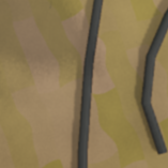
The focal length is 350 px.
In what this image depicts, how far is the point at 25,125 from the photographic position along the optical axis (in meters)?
0.188

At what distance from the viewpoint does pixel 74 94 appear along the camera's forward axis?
7.53 inches

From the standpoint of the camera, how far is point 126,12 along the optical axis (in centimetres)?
19.8

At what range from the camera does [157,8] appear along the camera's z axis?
19.9cm

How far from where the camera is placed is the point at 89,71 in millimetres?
188

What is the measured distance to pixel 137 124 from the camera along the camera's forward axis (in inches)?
7.57
